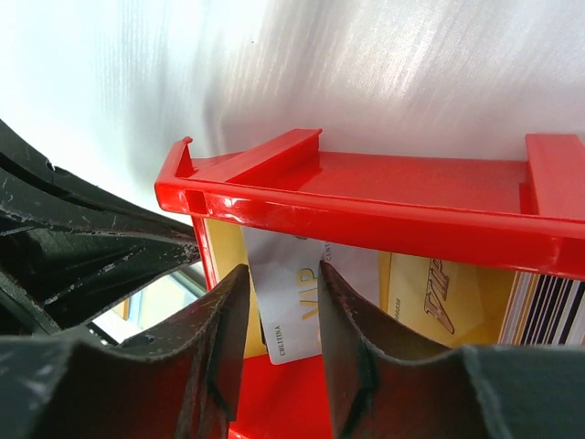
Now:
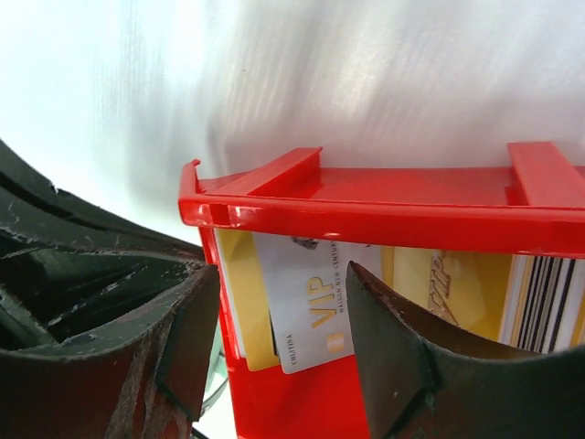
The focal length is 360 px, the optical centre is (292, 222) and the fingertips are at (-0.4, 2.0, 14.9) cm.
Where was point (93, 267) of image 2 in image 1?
[90, 247]
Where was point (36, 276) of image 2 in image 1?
[32, 255]
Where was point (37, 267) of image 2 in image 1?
[33, 246]
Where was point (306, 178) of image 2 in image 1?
[303, 162]
